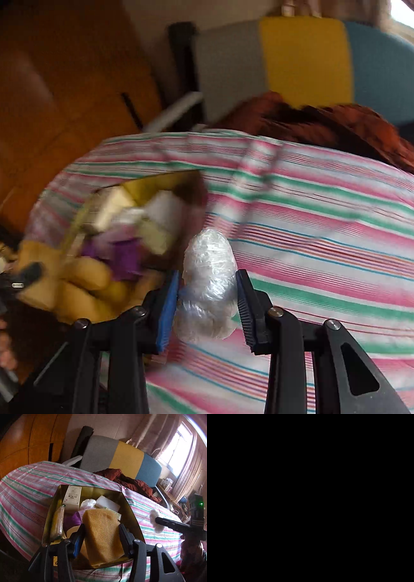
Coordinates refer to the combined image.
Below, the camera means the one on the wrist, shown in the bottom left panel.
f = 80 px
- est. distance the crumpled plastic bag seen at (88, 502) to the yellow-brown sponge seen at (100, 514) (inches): 6.6
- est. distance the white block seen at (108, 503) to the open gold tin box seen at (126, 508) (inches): 3.0
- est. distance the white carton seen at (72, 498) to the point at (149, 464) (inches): 43.8
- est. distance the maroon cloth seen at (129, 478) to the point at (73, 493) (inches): 21.8
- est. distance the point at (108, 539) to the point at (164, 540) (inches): 16.5
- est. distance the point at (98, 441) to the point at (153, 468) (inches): 33.1
